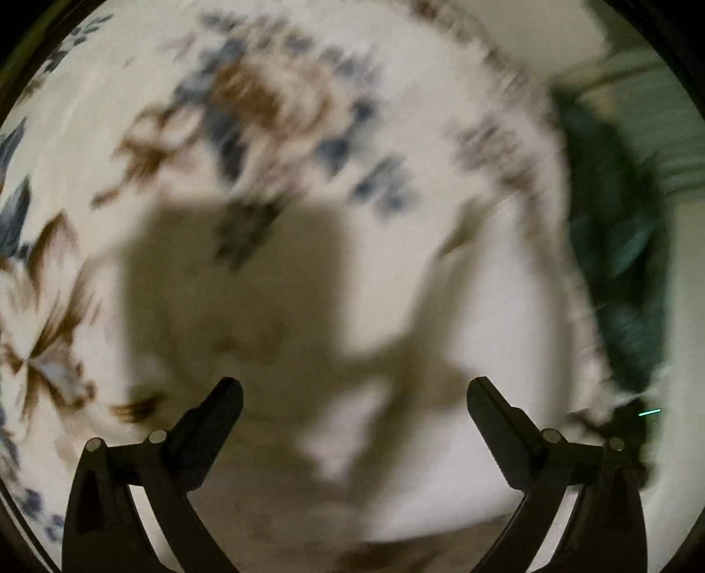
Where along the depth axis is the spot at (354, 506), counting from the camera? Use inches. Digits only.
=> 4.9
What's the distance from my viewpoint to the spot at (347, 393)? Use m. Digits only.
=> 0.128
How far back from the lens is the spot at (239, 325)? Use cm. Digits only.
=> 10.6
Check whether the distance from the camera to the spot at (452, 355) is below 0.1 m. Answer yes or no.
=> No.
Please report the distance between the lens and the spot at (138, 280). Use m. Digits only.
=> 0.084
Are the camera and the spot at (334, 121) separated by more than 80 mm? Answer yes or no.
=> Yes.
